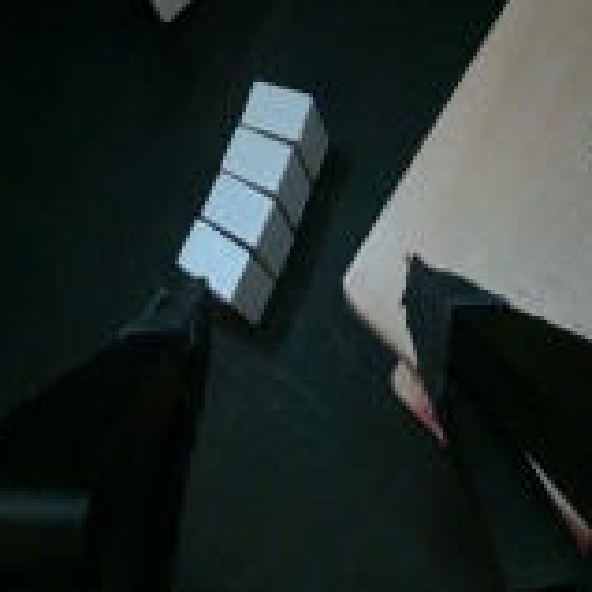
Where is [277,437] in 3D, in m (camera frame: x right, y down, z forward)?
(-0.009, 0.047, 0.270)

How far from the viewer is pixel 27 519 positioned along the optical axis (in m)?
0.07

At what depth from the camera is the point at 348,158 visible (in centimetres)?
29.6

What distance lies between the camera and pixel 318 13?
32.8cm

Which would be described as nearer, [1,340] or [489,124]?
[489,124]

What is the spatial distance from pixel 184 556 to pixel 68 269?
14.5 cm

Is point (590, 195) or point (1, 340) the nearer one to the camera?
point (590, 195)

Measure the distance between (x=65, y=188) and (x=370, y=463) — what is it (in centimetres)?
22.7

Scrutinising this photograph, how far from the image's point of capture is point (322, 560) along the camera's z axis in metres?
0.25

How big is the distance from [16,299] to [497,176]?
28.6 cm

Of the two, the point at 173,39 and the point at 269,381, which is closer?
the point at 269,381

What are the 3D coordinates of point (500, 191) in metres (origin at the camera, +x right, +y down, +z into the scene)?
(0.058, -0.022, 0.165)

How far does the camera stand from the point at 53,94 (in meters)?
0.38

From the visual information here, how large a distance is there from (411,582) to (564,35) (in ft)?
0.52

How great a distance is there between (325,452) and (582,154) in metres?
0.14

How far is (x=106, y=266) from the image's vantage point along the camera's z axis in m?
0.33

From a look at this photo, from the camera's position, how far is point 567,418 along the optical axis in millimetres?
80

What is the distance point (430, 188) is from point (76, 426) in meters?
0.12

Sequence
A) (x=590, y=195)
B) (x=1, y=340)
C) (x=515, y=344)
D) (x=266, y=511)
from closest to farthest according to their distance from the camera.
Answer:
(x=515, y=344) < (x=590, y=195) < (x=266, y=511) < (x=1, y=340)

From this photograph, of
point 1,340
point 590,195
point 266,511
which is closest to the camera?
point 590,195

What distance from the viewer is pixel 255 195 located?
10.56 inches

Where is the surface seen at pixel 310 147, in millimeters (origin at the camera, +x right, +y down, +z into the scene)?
(7, -55, 284)

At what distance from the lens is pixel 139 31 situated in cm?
37.3
